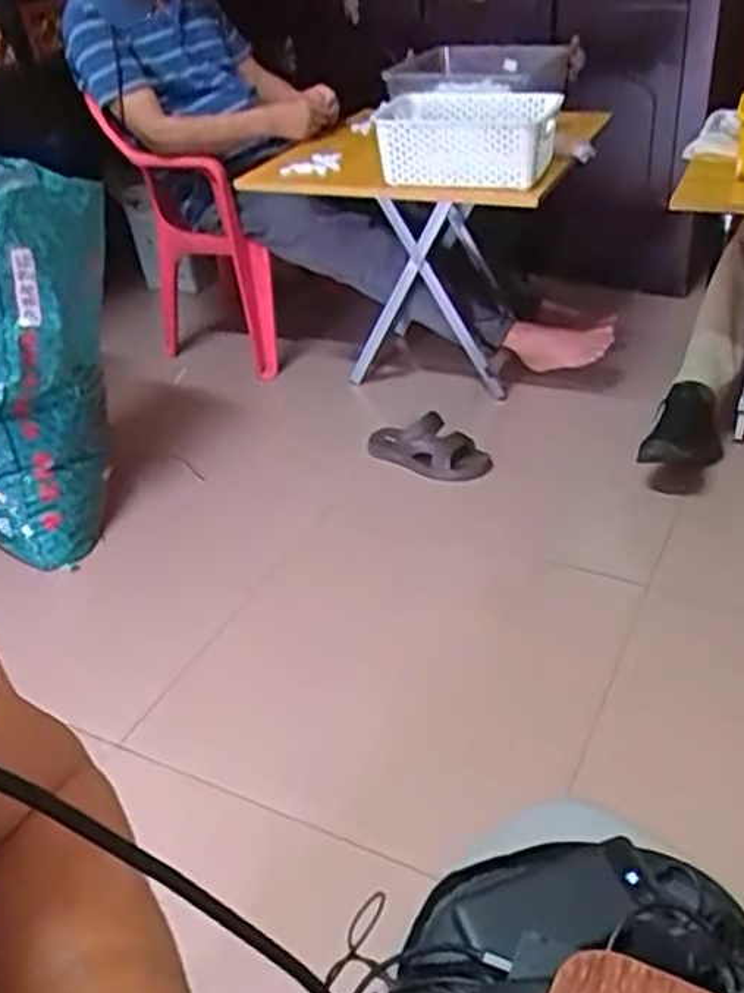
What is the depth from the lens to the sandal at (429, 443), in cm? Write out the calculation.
Edge pixels: (376, 430), (487, 473)
Physical size across the line of sight ≈ 23.6 cm
Size in the image = √((487 - 376)² + (473 - 430)²) = 119 px
Focal length ≈ 870 px
Depth = focal length · physical size / size in the image = 870 · 23.6 / 119 = 172.5 cm
